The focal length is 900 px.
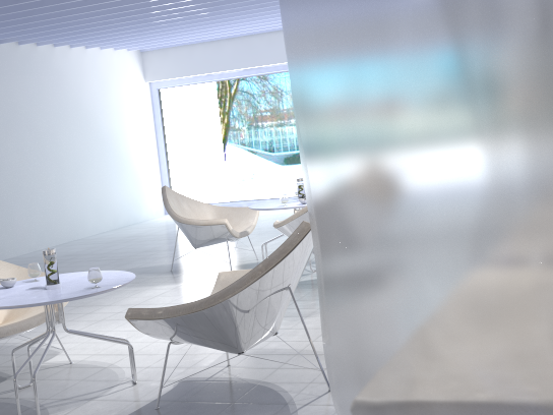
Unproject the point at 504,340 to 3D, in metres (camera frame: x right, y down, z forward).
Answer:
(0.56, 0.33, 2.25)

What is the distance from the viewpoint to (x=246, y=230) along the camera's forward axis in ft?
25.5

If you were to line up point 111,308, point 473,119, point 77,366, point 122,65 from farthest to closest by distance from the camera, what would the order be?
1. point 122,65
2. point 111,308
3. point 77,366
4. point 473,119

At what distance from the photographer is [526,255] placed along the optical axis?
220cm

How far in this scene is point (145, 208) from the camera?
13.1 m

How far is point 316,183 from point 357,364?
19.1 inches

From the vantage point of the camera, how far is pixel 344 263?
7.90ft

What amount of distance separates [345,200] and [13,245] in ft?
28.3

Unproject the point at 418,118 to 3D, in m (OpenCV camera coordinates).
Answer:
(0.36, -0.22, 2.26)

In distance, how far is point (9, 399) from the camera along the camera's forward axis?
4.44m

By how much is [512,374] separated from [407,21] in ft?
3.02

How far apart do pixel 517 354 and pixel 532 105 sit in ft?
2.03

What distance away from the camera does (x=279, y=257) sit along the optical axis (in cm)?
383

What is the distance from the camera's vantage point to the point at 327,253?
2.41 meters

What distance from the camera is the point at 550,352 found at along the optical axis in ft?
7.27

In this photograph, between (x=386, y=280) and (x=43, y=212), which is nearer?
(x=386, y=280)

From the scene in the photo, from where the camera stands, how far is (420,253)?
230 cm

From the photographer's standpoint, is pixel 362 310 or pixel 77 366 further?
pixel 77 366

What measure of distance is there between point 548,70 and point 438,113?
0.92ft

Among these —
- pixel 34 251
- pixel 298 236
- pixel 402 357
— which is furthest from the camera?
pixel 34 251

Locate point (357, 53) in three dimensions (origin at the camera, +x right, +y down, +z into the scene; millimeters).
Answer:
(206, -393, 2287)

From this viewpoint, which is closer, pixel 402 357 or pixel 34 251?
pixel 402 357

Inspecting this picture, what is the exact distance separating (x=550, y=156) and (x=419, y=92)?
0.35 meters
